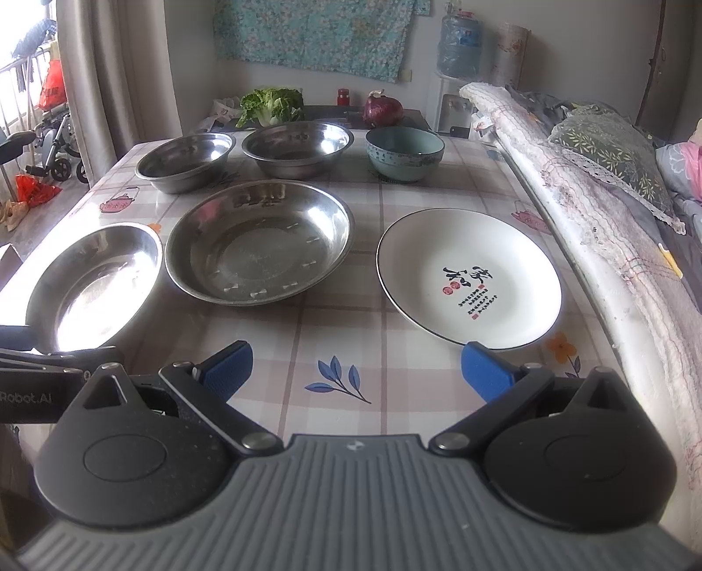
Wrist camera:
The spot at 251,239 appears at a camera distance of 35.6 cm.
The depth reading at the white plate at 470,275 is 31.5 cm.
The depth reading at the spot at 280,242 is 35.5 cm.
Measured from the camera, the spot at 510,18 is 144.2 cm away.
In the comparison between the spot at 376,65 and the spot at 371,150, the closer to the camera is the spot at 371,150.
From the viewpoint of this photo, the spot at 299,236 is 36.2 cm away.
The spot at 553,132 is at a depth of 55.1 cm.
